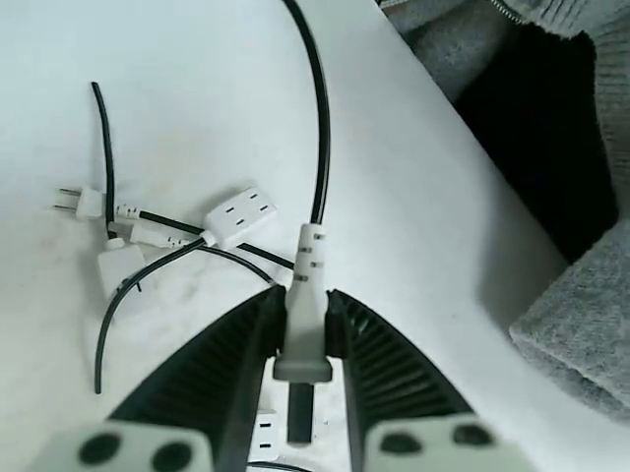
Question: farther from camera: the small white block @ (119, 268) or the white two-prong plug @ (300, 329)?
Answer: small white block

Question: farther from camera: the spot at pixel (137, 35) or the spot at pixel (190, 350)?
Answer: spot at pixel (137, 35)

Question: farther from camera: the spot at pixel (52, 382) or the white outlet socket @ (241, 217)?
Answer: white outlet socket @ (241, 217)

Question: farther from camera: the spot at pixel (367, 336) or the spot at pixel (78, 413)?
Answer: spot at pixel (78, 413)

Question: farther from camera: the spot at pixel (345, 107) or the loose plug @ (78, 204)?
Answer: spot at pixel (345, 107)

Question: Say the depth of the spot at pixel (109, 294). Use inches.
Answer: 11.5

